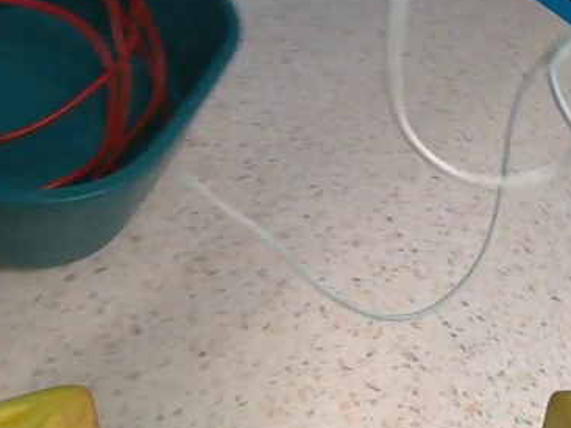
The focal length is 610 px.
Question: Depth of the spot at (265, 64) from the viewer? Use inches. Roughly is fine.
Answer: 14

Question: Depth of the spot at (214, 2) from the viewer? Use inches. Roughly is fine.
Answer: 11

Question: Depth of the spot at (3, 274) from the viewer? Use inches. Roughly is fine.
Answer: 9

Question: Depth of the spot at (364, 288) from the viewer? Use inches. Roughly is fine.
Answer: 11

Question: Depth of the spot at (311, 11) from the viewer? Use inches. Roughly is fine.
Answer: 16

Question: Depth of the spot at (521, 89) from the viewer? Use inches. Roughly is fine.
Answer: 17

